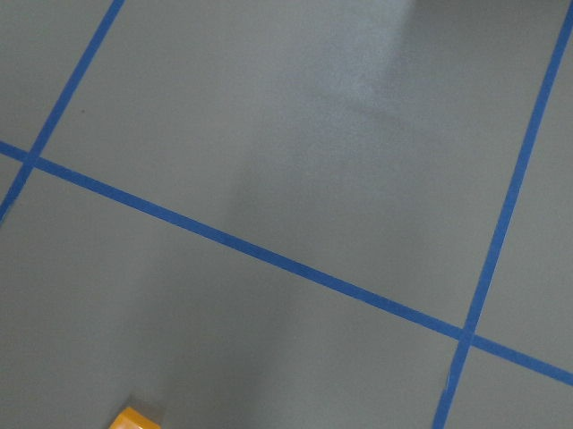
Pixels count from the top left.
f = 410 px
Operator: Next, the distance between the surface at (x=216, y=156) and the surface at (x=18, y=34). Use a full sentence.
Robot: The surface at (x=216, y=156) and the surface at (x=18, y=34) are 21.7 centimeters apart.
Operator: depth of the surface at (x=309, y=31)
Use a full sentence.
Robot: The surface at (x=309, y=31) sits 38.6 centimeters from the camera.
Operator: From where this photo was taken, how far away is the surface at (x=36, y=182)? Use a full sentence.
Robot: From the lens, the surface at (x=36, y=182) is about 35.5 centimeters away.
Operator: The surface at (x=18, y=34) — depth? Use a full sentence.
Robot: The range from the camera to the surface at (x=18, y=34) is 37.7 centimeters.
Operator: What's the distance to the surface at (x=22, y=70) from the camera position? Use a full sentence.
Robot: The surface at (x=22, y=70) is at a depth of 37.1 centimeters.
Operator: How far do you reckon the surface at (x=22, y=70) is from the surface at (x=36, y=182)? Use a full sentence.
Robot: Between the surface at (x=22, y=70) and the surface at (x=36, y=182), the distance is 10.7 centimeters.
